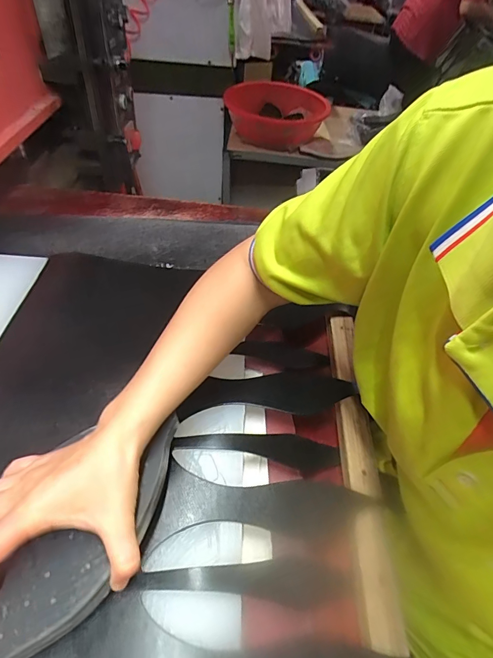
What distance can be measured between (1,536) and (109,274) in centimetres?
36.4

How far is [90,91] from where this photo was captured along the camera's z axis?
0.788m

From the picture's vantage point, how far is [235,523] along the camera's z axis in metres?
0.346

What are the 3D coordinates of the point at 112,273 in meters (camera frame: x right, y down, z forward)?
(-0.186, -0.077, 0.545)

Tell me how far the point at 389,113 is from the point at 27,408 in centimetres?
172.1

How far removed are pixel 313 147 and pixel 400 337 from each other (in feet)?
4.677

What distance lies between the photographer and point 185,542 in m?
0.335

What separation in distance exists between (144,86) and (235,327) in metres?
1.583

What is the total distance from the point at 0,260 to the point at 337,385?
1.658 feet

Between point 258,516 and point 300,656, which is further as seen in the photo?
point 258,516

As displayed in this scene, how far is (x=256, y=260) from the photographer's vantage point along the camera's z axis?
13.50 inches

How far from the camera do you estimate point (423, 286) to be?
0.808ft

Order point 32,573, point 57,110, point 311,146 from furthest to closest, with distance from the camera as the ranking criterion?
point 311,146 > point 57,110 > point 32,573

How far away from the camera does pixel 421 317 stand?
252mm

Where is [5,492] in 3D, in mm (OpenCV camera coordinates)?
(-177, 120, 288)

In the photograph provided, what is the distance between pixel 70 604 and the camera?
260 mm

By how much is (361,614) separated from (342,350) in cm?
29.1

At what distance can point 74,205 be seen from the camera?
783mm

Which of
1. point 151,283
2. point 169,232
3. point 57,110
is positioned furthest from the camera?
point 57,110

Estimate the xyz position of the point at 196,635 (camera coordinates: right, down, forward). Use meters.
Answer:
(-0.038, 0.228, 0.292)

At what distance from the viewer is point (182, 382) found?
0.326 m

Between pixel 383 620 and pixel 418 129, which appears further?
pixel 383 620

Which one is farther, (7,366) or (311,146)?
(311,146)
